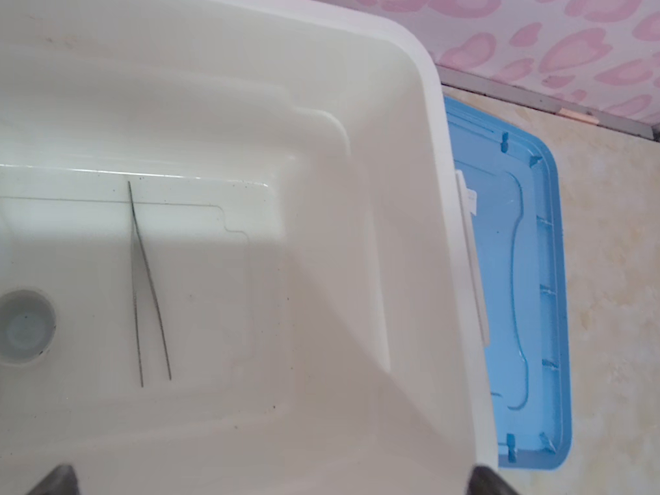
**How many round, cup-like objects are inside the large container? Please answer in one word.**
One

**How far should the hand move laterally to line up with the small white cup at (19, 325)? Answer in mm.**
left 148 mm

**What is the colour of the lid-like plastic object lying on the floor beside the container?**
Light blue

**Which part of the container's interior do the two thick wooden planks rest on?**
The objects resting on the bottom of the container are thin, dark, wire-like strands rather than thick wooden planks.

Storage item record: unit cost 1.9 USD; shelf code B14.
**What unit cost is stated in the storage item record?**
1.9 USD

